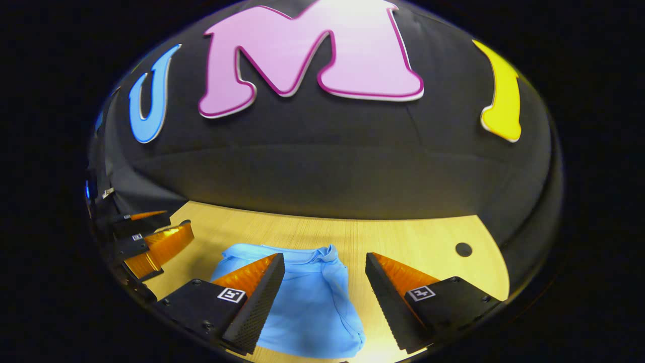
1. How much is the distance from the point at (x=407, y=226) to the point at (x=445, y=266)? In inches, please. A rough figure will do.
6 inches
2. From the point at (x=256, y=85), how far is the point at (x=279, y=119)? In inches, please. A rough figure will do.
3 inches
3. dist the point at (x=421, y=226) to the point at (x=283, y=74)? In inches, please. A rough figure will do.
18 inches
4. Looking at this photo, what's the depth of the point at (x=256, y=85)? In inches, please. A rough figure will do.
7 inches
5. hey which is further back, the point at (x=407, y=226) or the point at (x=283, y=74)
the point at (x=407, y=226)
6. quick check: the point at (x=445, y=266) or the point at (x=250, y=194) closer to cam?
the point at (x=445, y=266)
